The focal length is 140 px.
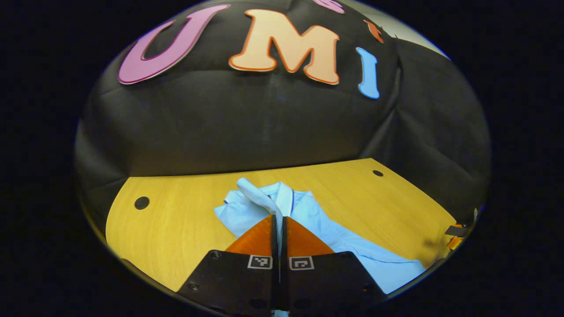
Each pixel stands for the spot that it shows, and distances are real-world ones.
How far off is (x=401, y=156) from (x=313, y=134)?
65.1 centimetres

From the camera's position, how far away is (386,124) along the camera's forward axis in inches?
22.04

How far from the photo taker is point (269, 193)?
32.9cm

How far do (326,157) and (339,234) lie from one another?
342 mm

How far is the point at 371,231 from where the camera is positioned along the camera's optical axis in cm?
24.2

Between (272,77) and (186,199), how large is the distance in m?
0.398

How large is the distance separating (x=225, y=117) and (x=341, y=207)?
0.393 m

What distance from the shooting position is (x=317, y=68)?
316 millimetres

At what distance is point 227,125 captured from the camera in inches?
12.72

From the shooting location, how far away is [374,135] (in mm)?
557

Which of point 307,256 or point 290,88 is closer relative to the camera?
point 307,256

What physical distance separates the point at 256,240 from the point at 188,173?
1.168 ft

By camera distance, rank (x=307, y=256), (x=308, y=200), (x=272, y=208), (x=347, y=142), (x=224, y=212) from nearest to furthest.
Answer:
(x=307, y=256), (x=272, y=208), (x=224, y=212), (x=308, y=200), (x=347, y=142)

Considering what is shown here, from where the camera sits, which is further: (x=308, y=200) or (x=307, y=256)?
(x=308, y=200)

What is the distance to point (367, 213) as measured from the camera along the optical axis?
30.6cm

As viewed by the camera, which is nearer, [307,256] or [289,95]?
[307,256]

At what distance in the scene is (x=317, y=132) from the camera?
43.7 cm

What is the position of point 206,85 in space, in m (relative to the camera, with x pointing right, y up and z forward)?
(-0.177, 0.206, 0.250)

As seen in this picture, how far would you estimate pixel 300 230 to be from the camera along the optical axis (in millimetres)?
112

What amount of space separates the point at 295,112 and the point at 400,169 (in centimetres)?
77.0

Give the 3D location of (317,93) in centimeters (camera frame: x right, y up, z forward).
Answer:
(10.7, 23.1, 36.3)

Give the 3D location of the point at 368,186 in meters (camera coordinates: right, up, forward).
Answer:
(0.306, -0.096, 0.426)

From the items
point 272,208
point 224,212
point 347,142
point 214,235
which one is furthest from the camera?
point 347,142
